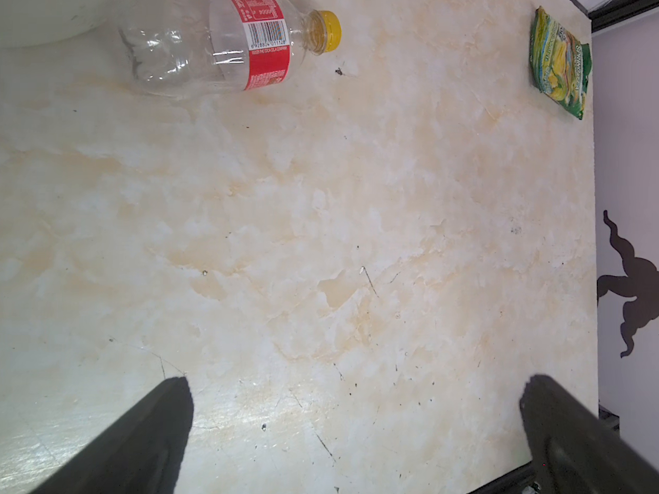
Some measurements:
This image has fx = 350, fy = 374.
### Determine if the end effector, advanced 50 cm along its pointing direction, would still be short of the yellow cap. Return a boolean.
False

